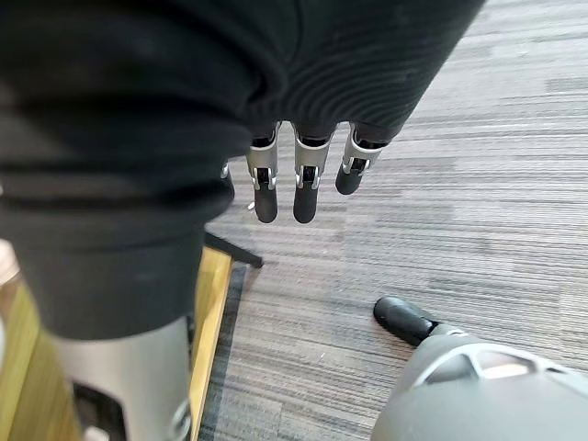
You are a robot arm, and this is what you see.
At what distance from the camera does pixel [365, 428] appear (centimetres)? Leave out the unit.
50.9
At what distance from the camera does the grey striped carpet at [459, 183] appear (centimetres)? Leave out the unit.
56.2
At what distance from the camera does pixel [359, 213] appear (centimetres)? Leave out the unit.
61.6
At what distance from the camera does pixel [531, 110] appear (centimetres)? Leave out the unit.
55.1
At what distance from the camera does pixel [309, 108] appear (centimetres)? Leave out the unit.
7.2
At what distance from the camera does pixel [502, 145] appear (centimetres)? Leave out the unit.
55.3
